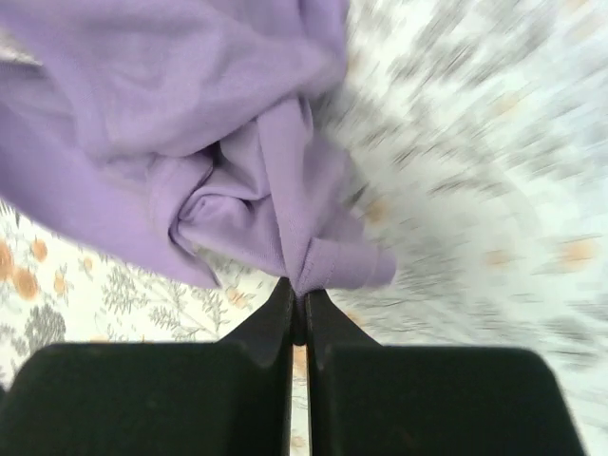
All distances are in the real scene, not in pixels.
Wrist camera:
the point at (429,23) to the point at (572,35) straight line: 75 mm
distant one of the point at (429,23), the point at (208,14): The point at (429,23)
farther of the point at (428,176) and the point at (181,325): The point at (181,325)
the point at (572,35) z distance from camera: 199 mm
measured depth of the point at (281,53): 178 mm
